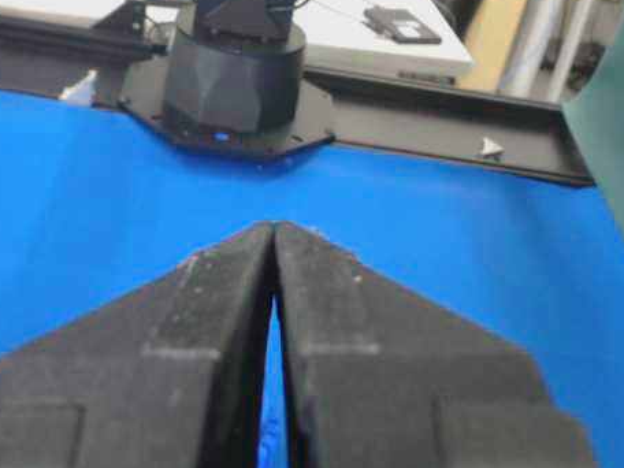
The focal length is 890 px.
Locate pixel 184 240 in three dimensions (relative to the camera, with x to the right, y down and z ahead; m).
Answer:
(-0.095, 0.005, 0.656)

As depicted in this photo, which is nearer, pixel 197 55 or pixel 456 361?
pixel 456 361

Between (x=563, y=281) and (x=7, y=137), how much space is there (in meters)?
0.468

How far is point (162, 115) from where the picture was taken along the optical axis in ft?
2.557

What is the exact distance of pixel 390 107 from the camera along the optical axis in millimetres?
940

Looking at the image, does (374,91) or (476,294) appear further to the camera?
(374,91)

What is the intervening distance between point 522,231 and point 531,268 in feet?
0.179

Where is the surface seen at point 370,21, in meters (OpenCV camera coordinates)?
(0.081, -0.297, 1.236)

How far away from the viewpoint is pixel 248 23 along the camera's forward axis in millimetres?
716

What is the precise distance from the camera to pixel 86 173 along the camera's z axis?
0.712 m

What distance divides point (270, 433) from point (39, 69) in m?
0.545

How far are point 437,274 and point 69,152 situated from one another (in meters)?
0.318

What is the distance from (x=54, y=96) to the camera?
82.9 centimetres

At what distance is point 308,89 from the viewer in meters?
0.877

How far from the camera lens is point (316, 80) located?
95.3 centimetres

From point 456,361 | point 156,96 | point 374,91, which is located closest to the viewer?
point 456,361

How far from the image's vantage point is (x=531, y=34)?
2.500 m

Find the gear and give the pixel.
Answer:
(270, 437)
